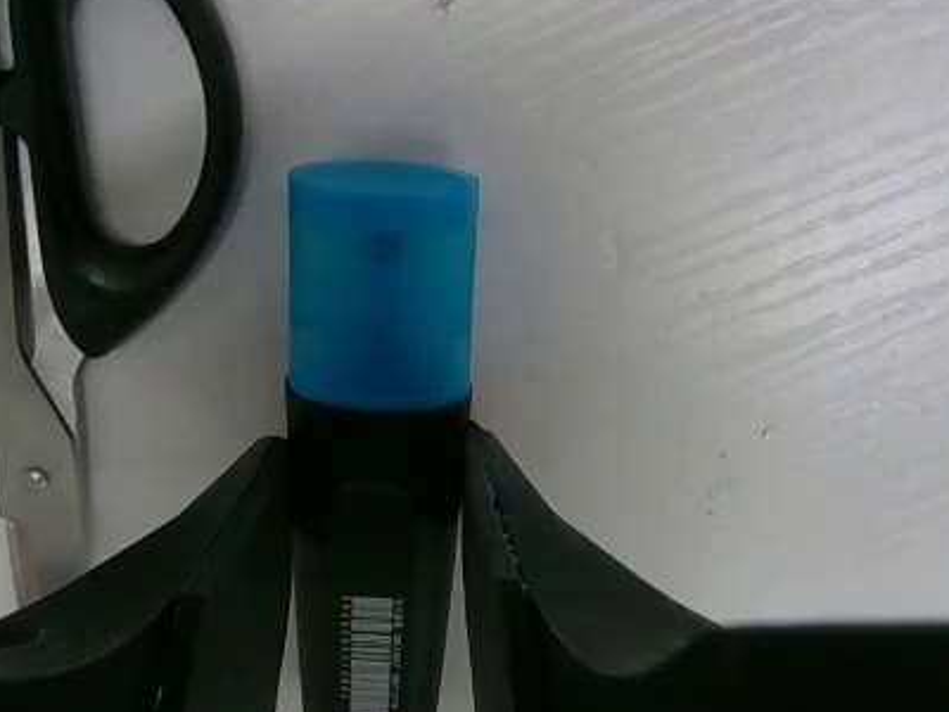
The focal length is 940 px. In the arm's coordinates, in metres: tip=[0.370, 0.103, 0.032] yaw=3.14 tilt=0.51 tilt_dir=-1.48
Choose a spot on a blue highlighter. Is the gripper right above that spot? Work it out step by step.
Blue highlighter: at (385, 231)
Where the gripper would land: (380, 453)
Error right in the picture ~ 0.003 m
Error up in the picture ~ 0.040 m
Picture right, in the arm's axes = (cos(yaw), sin(yaw)) = (cos(3.14), sin(3.14)) = (-1.000, 0.002)
Picture up, in the arm's axes = (-sin(yaw), cos(yaw)) = (-0.002, -1.000)
Move = error right * picture right + error up * picture up = 0.003 * (-1.000, 0.002) + 0.040 * (-0.002, -1.000) = (-0.003, -0.040) m
New position = tip + move = (0.370, 0.103) + (-0.003, -0.040) = (0.367, 0.063) m
Distance to move = sqrt((-0.003)**2 + (-0.040)**2) = 0.040 m
Lined up (within 0.02 m)? 0.040 >= 0.02, so no
